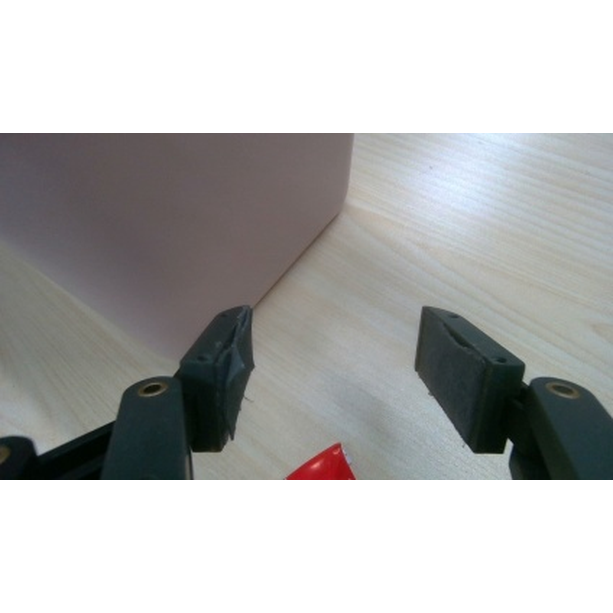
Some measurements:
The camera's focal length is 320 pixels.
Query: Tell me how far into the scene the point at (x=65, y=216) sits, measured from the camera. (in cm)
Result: 6 centimetres
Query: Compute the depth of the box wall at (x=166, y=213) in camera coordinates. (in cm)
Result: 8 centimetres
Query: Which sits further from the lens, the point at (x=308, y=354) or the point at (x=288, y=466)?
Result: the point at (x=308, y=354)
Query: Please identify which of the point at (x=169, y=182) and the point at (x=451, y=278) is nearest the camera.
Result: the point at (x=169, y=182)
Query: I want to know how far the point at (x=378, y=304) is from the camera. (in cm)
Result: 17 centimetres
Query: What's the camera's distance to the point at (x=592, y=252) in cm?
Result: 18 centimetres
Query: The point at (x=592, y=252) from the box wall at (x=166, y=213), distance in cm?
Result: 22 centimetres
